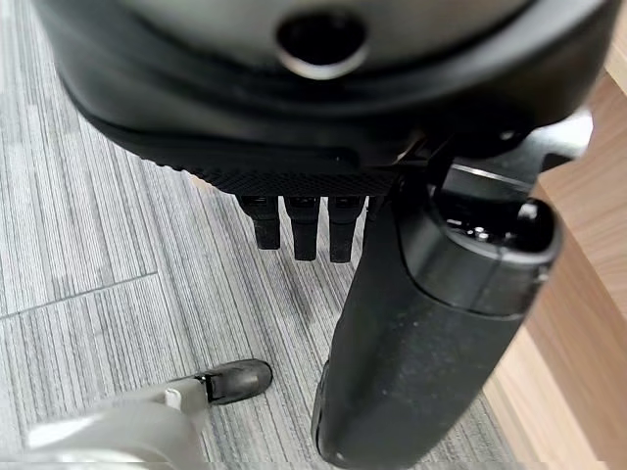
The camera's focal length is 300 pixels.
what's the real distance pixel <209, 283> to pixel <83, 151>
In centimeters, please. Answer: 38.6 cm
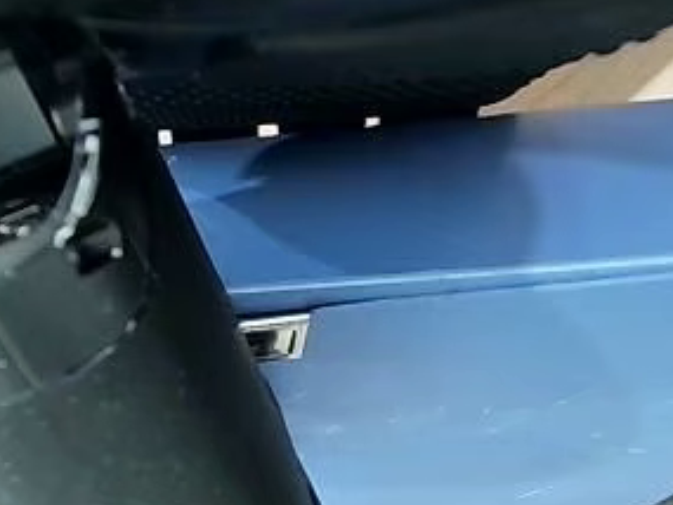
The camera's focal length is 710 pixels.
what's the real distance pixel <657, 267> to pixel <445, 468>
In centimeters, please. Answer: 4.3 cm
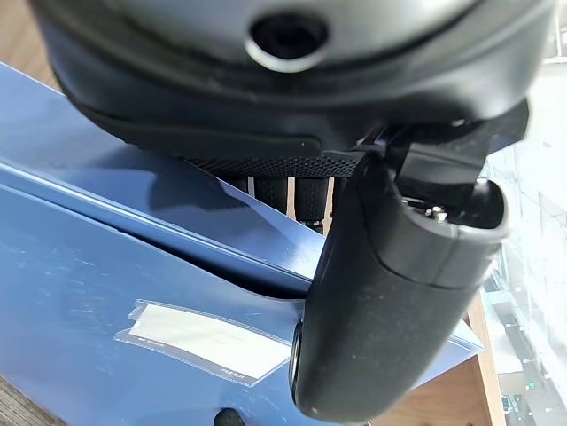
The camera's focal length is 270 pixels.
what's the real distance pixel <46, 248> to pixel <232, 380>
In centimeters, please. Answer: 9.4 cm
